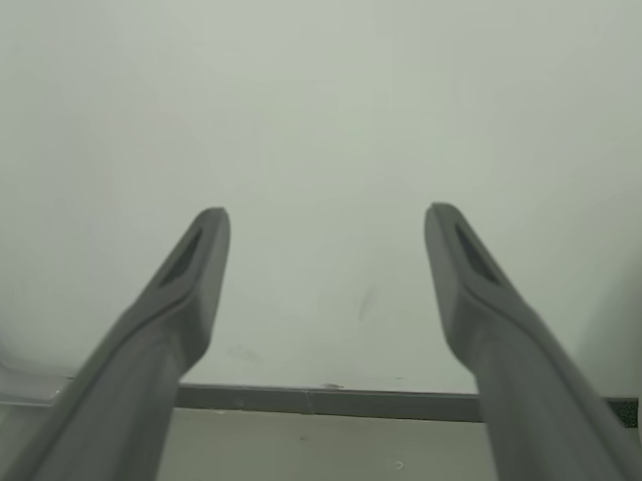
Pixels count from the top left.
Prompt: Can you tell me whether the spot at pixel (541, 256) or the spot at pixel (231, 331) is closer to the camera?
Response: The spot at pixel (541, 256).

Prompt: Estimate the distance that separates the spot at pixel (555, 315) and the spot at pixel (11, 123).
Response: 23 inches.

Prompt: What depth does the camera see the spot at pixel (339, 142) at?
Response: 17 inches.

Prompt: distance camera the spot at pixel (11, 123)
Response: 20 inches.

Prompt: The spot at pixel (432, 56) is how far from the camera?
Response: 15 inches.

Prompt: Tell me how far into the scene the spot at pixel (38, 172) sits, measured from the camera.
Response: 21 inches.

